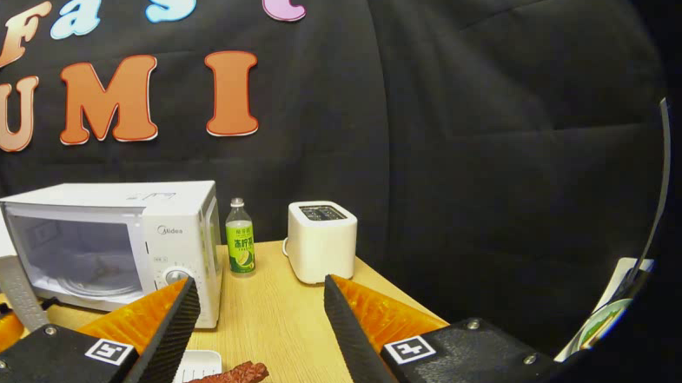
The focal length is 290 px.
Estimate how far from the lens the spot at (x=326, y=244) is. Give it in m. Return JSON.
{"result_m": 0.547}
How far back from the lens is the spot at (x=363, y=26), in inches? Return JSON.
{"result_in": 36.8}
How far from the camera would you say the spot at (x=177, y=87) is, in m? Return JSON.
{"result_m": 0.711}
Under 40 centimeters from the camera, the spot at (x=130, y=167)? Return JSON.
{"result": false}
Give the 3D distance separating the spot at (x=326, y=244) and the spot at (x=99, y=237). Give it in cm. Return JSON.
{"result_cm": 54.0}
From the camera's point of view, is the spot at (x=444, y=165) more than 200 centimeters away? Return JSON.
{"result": false}
